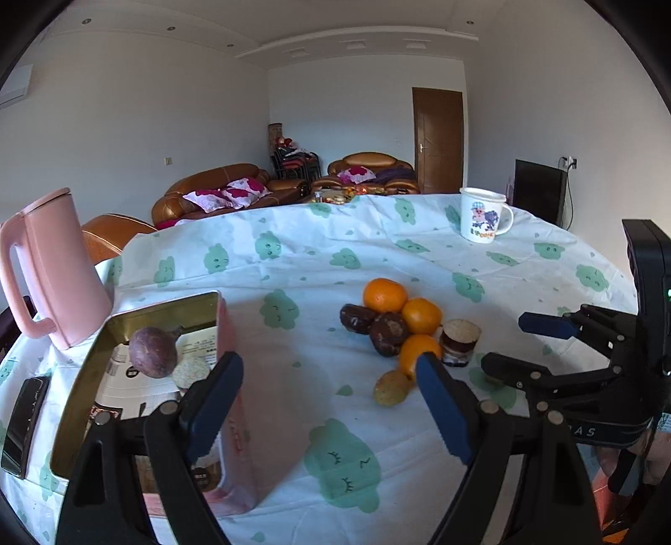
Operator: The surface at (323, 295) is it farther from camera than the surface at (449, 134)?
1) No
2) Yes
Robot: 1)
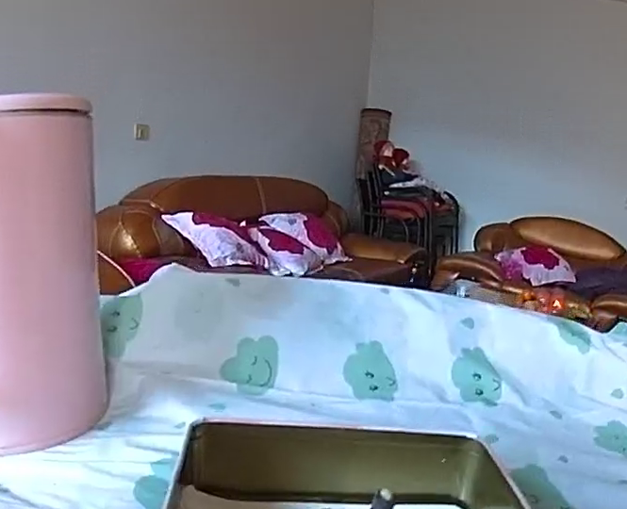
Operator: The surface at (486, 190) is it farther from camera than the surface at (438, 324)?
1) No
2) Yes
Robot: 2)
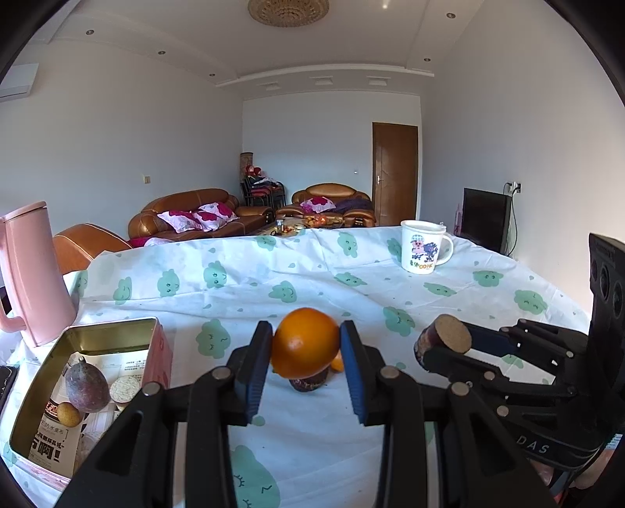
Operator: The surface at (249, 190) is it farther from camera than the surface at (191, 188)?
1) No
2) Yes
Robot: 2)
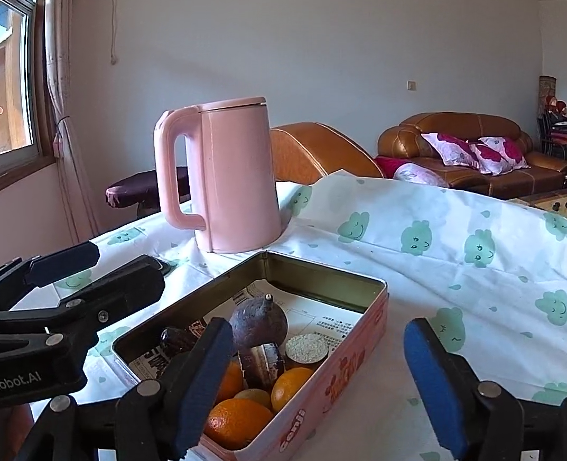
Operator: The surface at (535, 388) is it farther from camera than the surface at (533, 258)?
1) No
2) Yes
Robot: 1)
